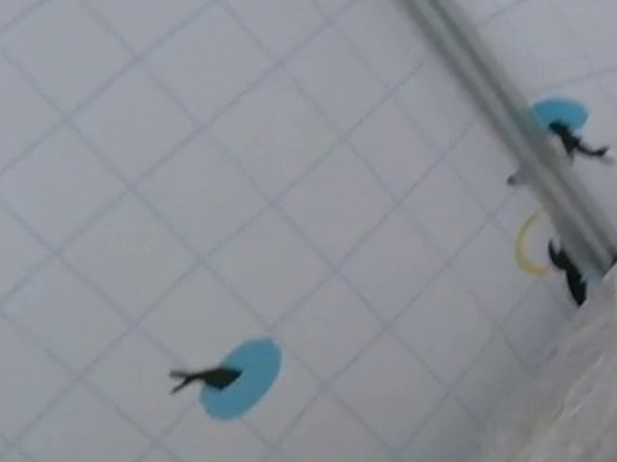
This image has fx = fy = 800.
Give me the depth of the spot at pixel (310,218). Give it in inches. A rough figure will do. 29 inches.
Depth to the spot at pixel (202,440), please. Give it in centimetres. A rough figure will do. 70 centimetres.
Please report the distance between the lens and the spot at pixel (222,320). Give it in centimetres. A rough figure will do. 71 centimetres.
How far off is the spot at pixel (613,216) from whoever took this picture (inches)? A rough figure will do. 32 inches.
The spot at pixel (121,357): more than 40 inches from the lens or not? No.
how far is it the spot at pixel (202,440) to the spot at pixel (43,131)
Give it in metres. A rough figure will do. 0.28 metres.
